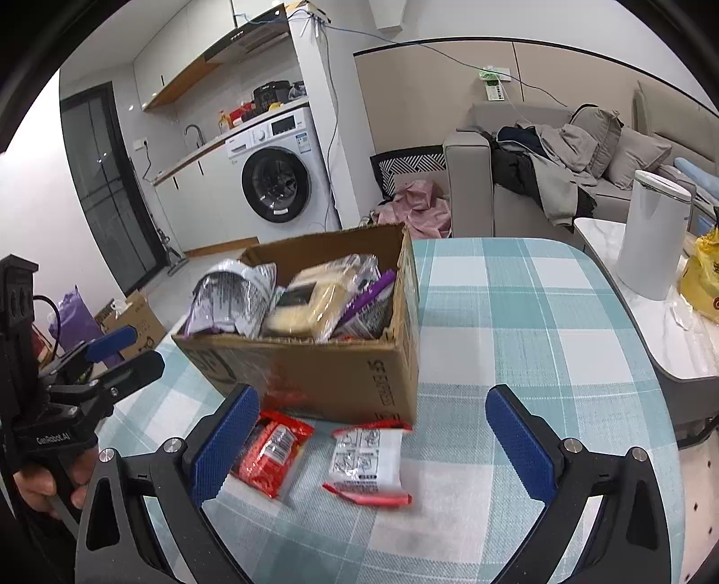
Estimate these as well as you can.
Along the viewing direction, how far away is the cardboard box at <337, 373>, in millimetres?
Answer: roughly 165 millimetres
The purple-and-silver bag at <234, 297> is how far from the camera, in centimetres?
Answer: roughly 18.5 centimetres
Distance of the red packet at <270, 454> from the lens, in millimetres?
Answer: roughly 178 millimetres
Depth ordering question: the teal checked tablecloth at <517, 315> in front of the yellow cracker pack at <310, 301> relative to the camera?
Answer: nope
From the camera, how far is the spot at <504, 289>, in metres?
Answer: roughly 0.309 metres
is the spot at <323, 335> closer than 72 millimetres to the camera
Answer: nope
